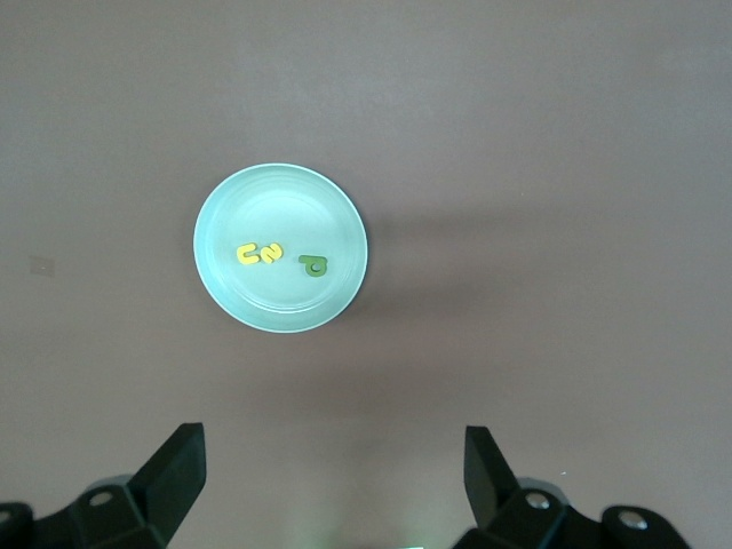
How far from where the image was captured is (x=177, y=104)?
0.490 meters

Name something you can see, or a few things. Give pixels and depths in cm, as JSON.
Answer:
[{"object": "green plate", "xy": [276, 206], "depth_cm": 51.4}]

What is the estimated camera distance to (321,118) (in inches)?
19.40

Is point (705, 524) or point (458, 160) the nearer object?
point (458, 160)

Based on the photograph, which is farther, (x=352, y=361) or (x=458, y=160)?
(x=352, y=361)

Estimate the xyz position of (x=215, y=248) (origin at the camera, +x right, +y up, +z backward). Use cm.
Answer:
(-18.1, 3.2, -52.1)

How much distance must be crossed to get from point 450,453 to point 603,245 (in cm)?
33.5

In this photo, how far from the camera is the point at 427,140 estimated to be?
0.498 meters

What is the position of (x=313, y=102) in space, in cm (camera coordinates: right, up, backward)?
(-6.1, 19.3, -48.9)

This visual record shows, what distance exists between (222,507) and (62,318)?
339mm

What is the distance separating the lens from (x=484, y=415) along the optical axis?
586 mm

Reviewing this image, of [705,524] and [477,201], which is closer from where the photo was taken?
[477,201]

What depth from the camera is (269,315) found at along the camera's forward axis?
540 millimetres

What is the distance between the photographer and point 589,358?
56.4 cm

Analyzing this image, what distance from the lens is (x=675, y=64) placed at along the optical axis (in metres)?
0.475

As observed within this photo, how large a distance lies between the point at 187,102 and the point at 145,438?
1.456 feet

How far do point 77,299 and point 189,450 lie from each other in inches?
20.43

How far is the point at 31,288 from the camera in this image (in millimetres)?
547
